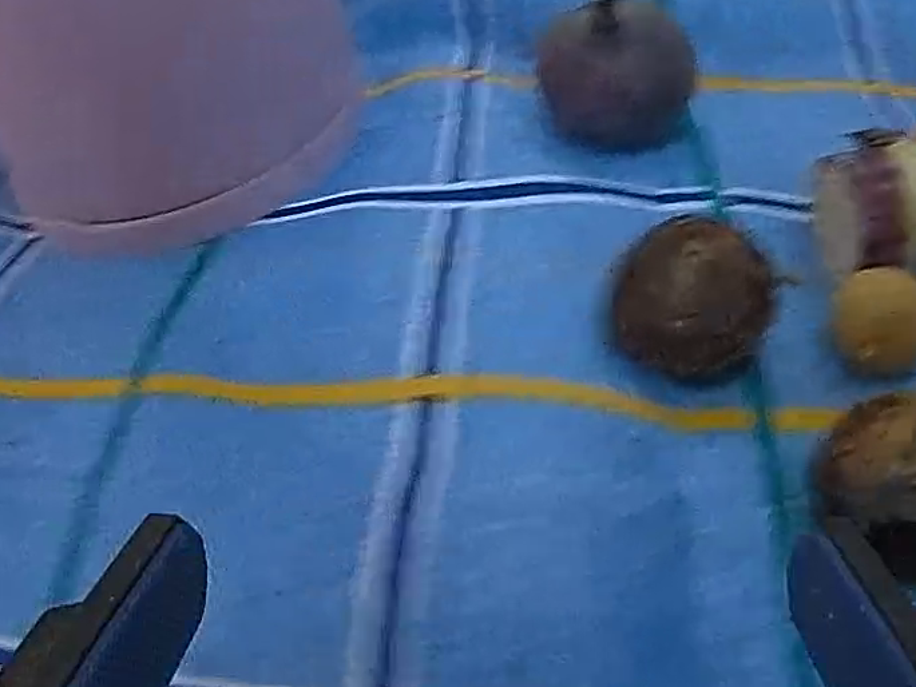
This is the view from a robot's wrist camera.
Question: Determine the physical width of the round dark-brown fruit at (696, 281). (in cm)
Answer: The round dark-brown fruit at (696, 281): about 3.6 cm.

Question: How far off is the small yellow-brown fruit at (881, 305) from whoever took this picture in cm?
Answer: The depth is 17.0 cm.

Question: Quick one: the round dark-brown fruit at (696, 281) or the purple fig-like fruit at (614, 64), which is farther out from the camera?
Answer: The purple fig-like fruit sits farther back.

